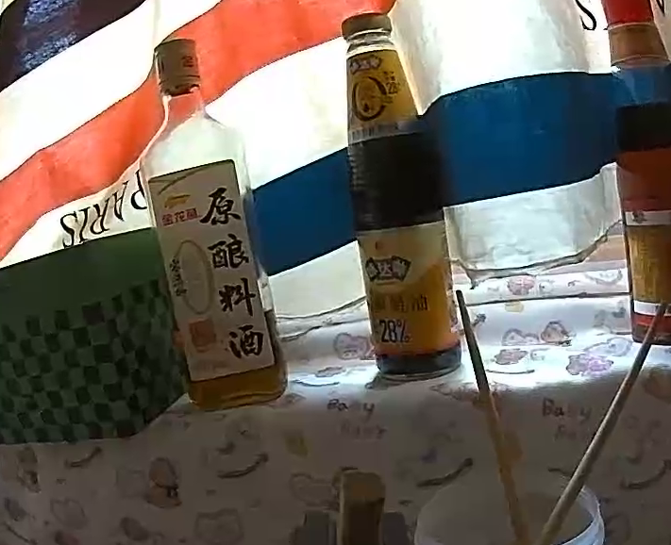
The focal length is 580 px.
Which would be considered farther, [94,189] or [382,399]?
[94,189]

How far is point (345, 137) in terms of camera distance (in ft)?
1.296

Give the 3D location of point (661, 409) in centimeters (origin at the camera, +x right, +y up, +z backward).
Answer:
(19.7, -7.6, -30.3)

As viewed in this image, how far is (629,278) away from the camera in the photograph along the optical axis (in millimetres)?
360

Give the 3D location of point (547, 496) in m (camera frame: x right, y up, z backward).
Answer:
(0.118, -0.120, -0.286)

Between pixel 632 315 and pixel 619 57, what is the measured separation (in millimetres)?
178

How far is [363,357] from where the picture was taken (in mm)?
441

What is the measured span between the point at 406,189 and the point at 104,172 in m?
0.271

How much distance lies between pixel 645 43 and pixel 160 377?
0.406 m

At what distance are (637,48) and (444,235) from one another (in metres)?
0.188

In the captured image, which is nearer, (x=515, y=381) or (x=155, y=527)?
(x=515, y=381)

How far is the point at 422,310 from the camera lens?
36.5 centimetres

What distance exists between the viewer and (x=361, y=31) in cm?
36.3

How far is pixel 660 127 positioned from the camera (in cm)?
33.0

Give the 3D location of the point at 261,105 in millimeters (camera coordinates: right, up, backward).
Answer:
(-51, 119, -394)

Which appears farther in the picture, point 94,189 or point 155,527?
point 94,189

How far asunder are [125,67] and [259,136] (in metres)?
0.148

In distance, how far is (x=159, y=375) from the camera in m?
0.396

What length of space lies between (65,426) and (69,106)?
0.841ft

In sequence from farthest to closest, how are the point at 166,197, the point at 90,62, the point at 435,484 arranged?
the point at 90,62
the point at 166,197
the point at 435,484

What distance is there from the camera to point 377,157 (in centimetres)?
36.3

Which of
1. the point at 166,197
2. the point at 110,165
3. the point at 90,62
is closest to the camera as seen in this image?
the point at 166,197

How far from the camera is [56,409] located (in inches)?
14.48
